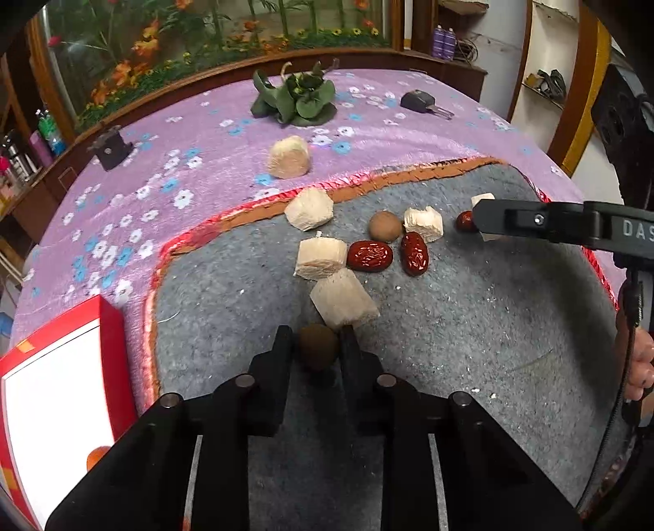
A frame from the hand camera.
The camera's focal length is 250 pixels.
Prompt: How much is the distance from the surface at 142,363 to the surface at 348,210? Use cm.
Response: 18.3 cm.

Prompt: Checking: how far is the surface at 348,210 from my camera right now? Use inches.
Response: 7.3 in.

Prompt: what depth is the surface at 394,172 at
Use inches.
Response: 8.1 in.

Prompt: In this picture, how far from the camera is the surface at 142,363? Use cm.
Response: 12.8 cm.

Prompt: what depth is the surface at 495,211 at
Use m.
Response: 0.105 m.

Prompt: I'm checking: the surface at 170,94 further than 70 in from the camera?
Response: No.

